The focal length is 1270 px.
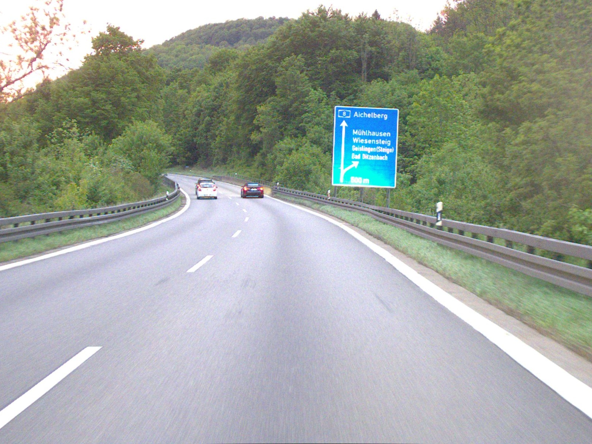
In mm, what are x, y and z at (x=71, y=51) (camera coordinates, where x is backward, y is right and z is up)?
(-52681, -9298, 7031)

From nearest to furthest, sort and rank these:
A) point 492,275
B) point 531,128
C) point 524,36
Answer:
point 492,275, point 524,36, point 531,128

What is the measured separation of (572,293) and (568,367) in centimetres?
543

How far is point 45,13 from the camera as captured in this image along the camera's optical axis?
50.9 meters

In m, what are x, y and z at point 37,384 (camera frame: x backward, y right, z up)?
(-10.27, -2.09, -1.31)

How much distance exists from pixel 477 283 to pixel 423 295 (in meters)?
1.80

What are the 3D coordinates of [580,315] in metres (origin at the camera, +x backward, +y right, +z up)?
(-13.38, 3.01, -0.98)

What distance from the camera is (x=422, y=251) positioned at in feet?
97.7

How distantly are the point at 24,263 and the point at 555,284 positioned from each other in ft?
46.0

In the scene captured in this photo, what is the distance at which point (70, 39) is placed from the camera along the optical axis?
2141 inches

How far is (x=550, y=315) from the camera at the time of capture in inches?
551

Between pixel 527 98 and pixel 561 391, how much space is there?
3245 cm

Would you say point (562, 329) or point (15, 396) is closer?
point (15, 396)

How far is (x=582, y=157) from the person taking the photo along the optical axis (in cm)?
4475

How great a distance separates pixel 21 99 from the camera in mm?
52898

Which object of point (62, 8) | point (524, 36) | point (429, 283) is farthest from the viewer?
point (62, 8)

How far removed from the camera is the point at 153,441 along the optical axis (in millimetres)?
7989

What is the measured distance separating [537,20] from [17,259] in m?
22.2

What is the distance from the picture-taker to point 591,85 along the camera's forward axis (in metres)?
44.3

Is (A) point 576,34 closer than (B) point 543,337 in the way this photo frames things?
No

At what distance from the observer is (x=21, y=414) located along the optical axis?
8.97m

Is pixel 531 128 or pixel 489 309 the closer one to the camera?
pixel 489 309

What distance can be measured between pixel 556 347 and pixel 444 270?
11833mm
